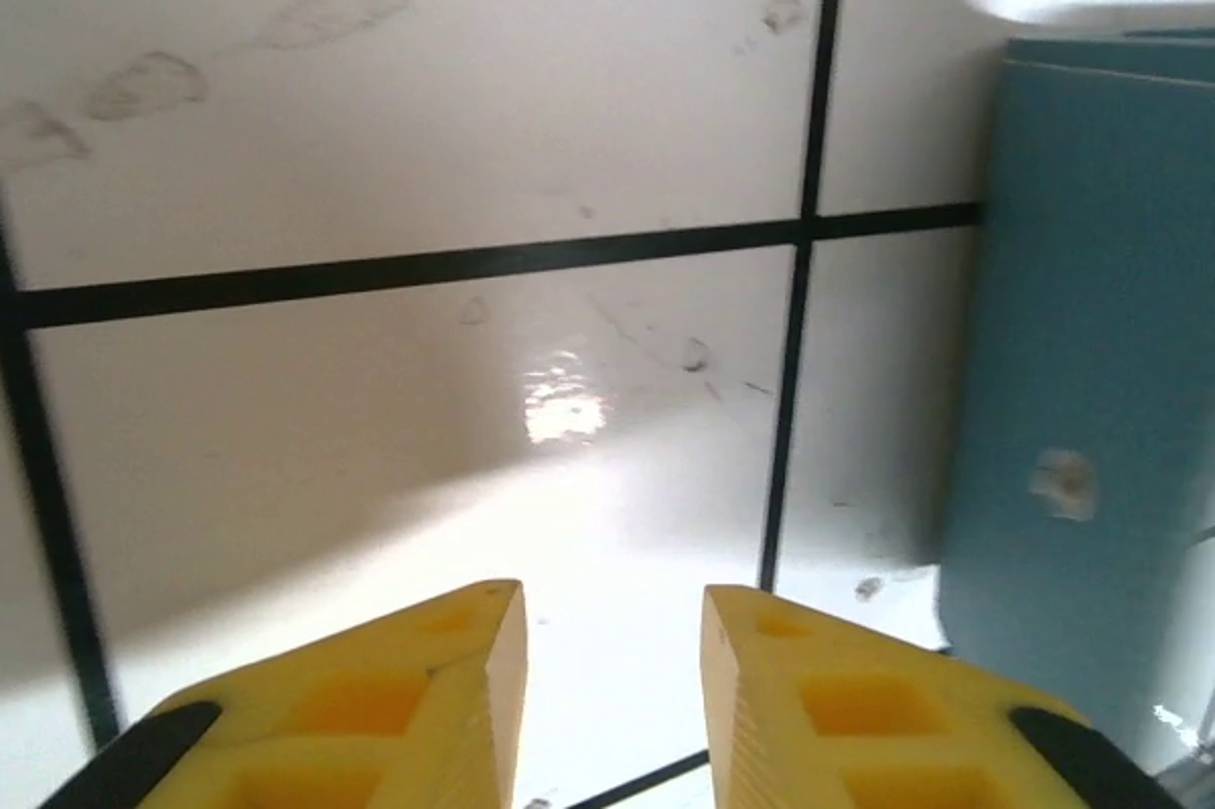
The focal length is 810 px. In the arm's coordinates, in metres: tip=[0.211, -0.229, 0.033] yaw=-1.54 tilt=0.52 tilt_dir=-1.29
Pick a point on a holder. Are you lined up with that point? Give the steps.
Holder: at (1114, 386)
Where the gripper would land: (530, 519)
Gap right in the image ≈ 0.078 m
Gap up in the image ≈ 0.018 m
Image right, in the arm's axes = (cos(yaw), sin(yaw)) = (cos(-1.54), sin(-1.54)) = (0.031, -1.000)
Image up, in the arm's axes = (-sin(yaw), cos(yaw)) = (1.000, 0.031)
Move = gap right × image right + gap up × image up = 0.078 × (0.031, -1.000) + 0.018 × (1.000, 0.031) = (0.020, -0.077) m
Goal = tip + move = (0.211, -0.229) + (0.020, -0.077) = (0.231, -0.306) m
Length of the move = √(0.020² + (-0.077)²) = 0.080 m
Lined up (within 0.02 m)? 0.080 ≥ 0.02, so no
